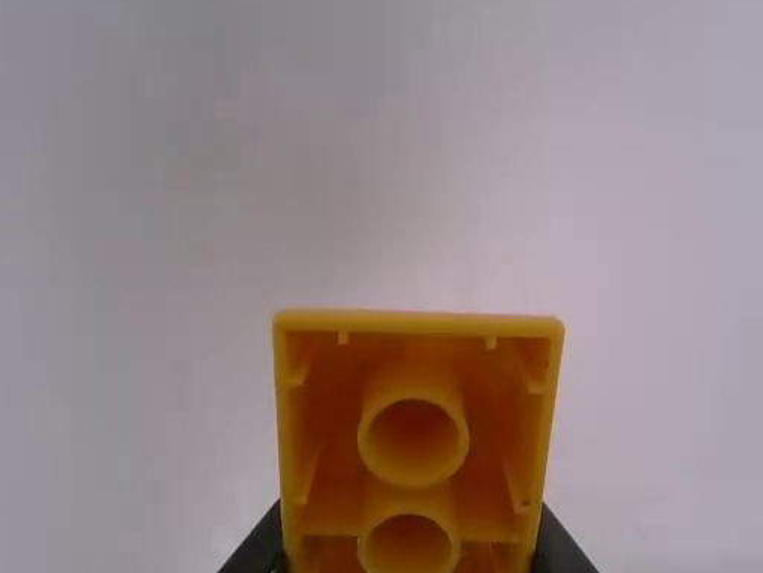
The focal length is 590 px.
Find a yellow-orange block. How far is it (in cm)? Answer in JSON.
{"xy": [416, 413], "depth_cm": 7.7}
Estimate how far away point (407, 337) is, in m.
0.075
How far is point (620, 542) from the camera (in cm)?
22.8
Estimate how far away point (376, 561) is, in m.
0.073
